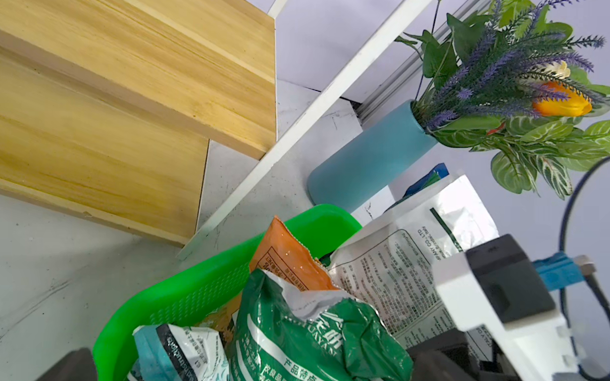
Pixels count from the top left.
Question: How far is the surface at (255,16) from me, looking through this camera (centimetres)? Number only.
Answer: 35.6

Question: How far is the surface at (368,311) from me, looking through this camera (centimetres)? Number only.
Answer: 24.3

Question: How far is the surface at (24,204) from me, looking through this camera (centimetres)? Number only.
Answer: 30.8

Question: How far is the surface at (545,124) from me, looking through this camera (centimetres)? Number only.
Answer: 36.2

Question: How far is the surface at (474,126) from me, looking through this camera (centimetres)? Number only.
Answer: 41.8

